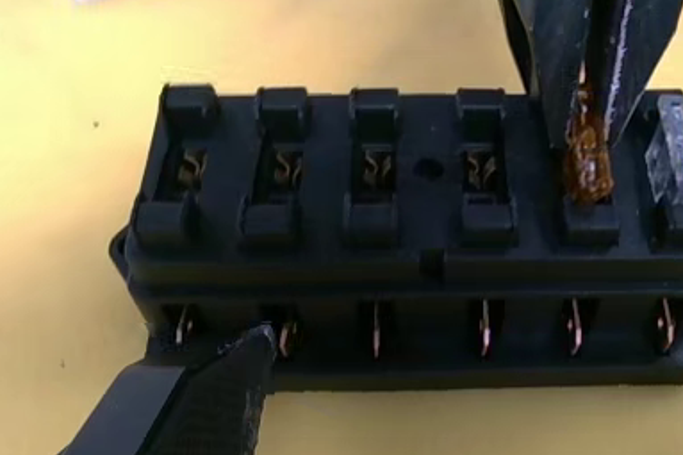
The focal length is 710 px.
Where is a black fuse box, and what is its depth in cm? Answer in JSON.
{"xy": [412, 248], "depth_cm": 11.5}
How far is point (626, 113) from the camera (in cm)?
11.3
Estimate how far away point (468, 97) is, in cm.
12.2
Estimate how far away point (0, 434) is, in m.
0.130
